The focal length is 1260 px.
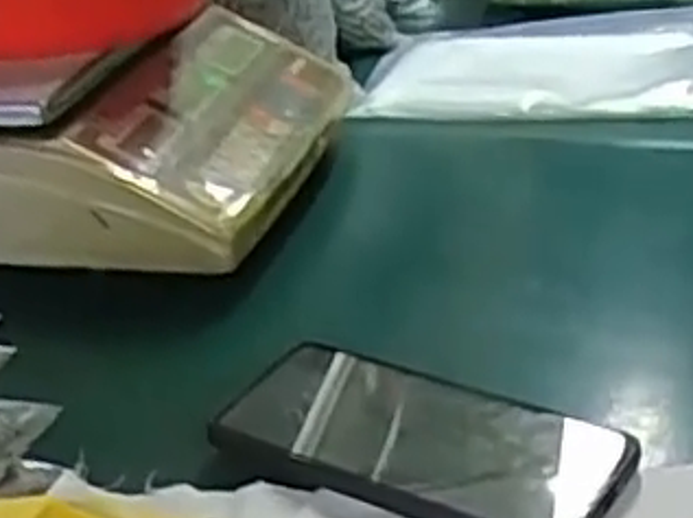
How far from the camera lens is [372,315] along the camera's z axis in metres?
0.673

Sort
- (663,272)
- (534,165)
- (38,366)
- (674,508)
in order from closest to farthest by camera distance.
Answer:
1. (674,508)
2. (663,272)
3. (38,366)
4. (534,165)

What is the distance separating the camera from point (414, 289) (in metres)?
0.686

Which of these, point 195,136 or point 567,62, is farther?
point 567,62

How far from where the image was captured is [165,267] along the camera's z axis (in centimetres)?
65.2

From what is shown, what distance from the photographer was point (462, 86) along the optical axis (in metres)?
0.895

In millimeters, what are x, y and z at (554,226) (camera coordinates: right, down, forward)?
(115, -18, 713)

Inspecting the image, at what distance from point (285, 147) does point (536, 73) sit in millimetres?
253

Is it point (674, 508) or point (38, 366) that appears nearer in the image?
point (674, 508)

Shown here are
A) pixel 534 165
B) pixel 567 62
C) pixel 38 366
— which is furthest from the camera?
pixel 567 62

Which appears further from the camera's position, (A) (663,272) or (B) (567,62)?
(B) (567,62)

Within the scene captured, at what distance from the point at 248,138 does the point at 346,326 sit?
12.9 cm

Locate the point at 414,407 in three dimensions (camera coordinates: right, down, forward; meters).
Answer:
(0.028, 0.061, 0.518)

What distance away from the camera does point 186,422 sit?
2.334 feet

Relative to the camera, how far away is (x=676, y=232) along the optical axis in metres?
0.683

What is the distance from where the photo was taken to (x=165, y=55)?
761 mm

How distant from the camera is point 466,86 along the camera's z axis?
89.3 centimetres

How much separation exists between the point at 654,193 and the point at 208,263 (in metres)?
0.303

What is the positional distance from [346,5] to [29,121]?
1.367 feet

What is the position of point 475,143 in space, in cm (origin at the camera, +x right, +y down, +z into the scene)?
(8.5, -7.6, 84.7)

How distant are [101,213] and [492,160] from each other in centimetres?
28.6

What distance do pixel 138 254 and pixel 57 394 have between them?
0.399 ft

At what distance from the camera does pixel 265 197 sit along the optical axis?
2.261 ft
